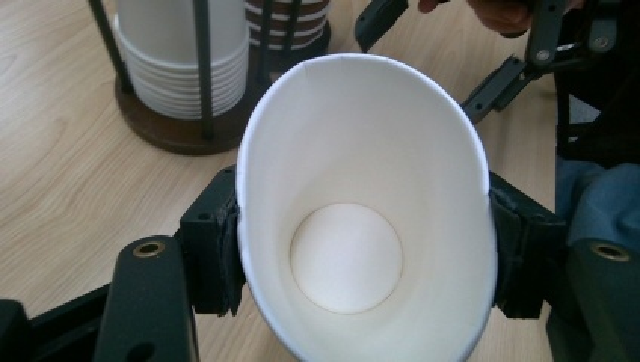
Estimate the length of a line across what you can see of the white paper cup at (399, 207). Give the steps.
Actual size ≈ 6.4 cm
Opposite edges: (241, 211), (488, 205)
Size in pixels = √((488 - 241)² + (211 - 205)²) = 247 px
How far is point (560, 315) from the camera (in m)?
0.07
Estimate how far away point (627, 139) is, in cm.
31.3
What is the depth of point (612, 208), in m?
0.26
